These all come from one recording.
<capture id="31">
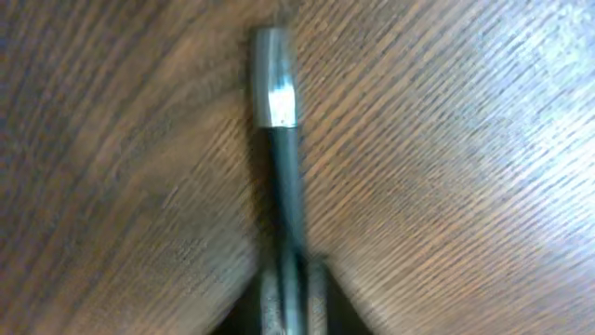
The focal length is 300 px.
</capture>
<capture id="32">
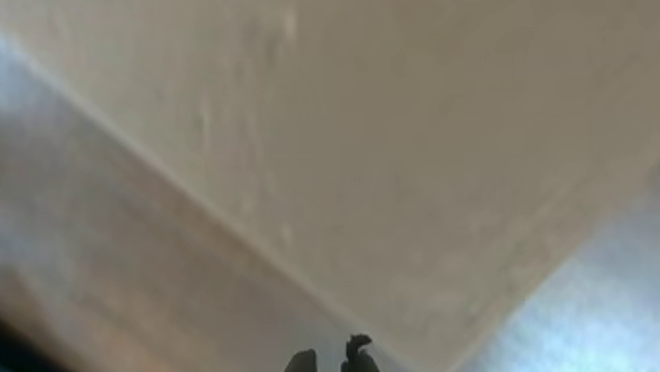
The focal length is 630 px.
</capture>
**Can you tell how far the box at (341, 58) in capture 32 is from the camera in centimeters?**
15.8

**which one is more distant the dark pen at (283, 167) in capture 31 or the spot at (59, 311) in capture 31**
spot at (59, 311) in capture 31

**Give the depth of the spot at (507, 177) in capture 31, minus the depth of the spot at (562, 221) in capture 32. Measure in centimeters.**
-7.9

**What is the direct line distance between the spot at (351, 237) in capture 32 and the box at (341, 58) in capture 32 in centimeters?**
4.7

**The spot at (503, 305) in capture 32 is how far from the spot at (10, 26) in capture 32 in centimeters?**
15.2

